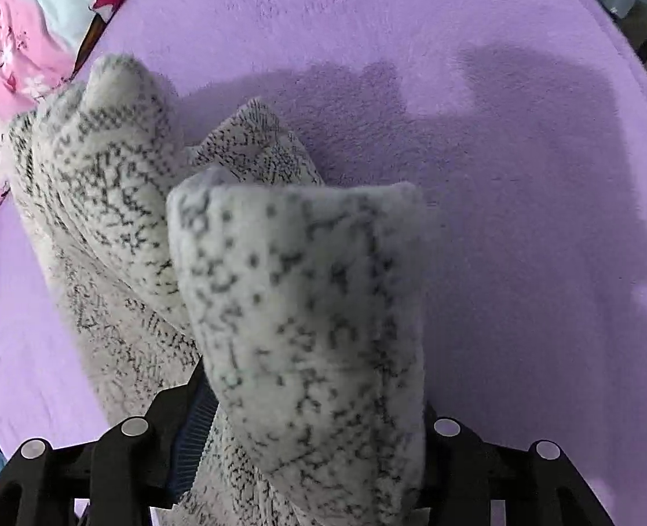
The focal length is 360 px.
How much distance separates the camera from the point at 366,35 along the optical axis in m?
0.20

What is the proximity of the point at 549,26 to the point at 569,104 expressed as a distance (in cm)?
5.2

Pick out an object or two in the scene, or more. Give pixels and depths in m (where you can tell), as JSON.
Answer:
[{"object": "bed", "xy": [528, 175], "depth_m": 0.167}, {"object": "garment", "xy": [297, 302]}]

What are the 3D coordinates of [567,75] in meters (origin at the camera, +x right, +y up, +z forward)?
(0.143, 0.107, 0.149)

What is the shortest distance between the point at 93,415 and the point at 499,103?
0.58 meters

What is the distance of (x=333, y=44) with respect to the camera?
21.0cm

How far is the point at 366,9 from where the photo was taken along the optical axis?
0.19 meters

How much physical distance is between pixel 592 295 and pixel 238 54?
0.964ft

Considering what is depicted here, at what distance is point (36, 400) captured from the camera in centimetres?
52.1

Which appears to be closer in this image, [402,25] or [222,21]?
[402,25]

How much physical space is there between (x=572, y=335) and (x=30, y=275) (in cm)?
69.9

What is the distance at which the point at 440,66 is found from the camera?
0.18 meters

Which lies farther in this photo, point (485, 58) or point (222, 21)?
point (222, 21)

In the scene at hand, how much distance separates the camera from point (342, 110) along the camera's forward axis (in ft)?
0.70

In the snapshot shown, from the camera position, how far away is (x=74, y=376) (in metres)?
0.42

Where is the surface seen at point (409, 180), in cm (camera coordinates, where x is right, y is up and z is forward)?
(4.9, 4.7, 19.7)

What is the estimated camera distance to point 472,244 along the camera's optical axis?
18.2cm

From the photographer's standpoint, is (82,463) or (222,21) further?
(222,21)
